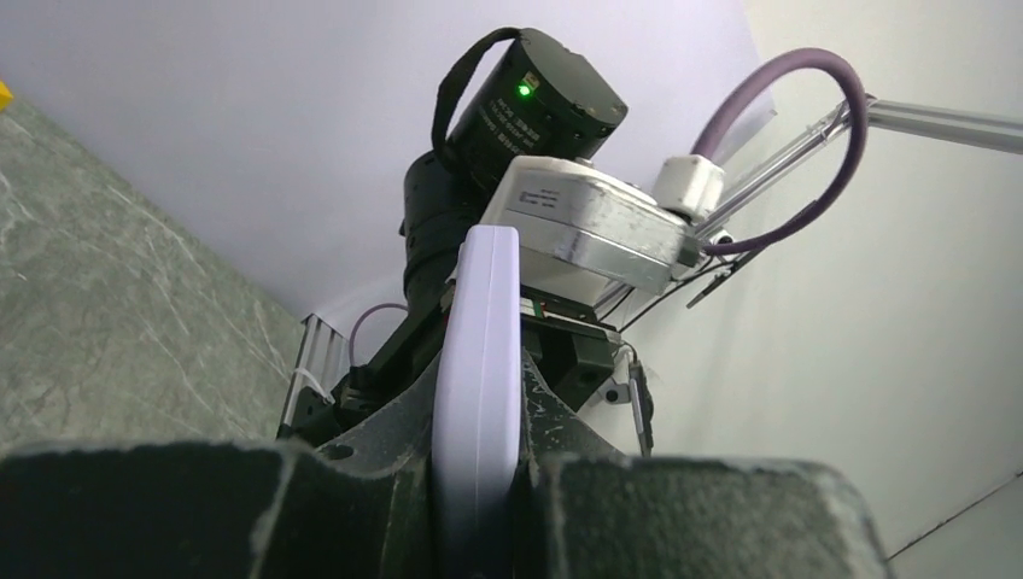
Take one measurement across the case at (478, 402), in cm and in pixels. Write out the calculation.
True span ~ 1.3 cm
Edge pixels: (434, 400), (520, 404)
Apparent span = sqrt((520 - 434)**2 + (404 - 400)**2) = 86 px
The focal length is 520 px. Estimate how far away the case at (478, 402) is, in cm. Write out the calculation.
Depth = focal length * true span / apparent span = 520 * 1.3 / 86 = 7.9 cm
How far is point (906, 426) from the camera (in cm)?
156.6
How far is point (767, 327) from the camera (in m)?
1.273
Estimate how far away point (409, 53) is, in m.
0.702
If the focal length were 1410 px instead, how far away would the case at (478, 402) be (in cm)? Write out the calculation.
Depth = focal length * true span / apparent span = 1410 * 1.3 / 86 = 21.3 cm
